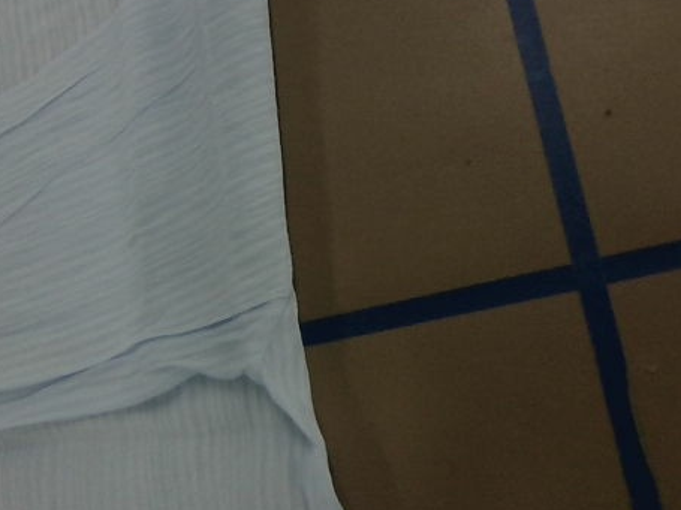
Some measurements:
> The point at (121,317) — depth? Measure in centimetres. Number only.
29.0
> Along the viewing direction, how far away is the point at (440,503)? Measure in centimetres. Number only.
25.8
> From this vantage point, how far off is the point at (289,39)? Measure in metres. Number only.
0.290
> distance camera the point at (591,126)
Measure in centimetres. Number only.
25.6
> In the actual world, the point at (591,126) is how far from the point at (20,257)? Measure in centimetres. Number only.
24.7
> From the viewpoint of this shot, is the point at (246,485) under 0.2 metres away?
no
